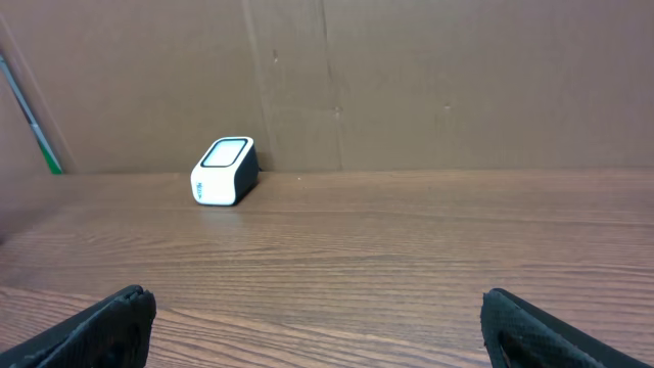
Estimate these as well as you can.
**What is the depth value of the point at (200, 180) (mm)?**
578

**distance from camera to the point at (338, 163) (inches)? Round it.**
26

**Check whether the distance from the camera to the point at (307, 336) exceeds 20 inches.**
no

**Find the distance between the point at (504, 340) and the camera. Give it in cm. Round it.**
8

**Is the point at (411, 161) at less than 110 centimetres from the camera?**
yes

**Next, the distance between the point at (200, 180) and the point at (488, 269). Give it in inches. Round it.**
18

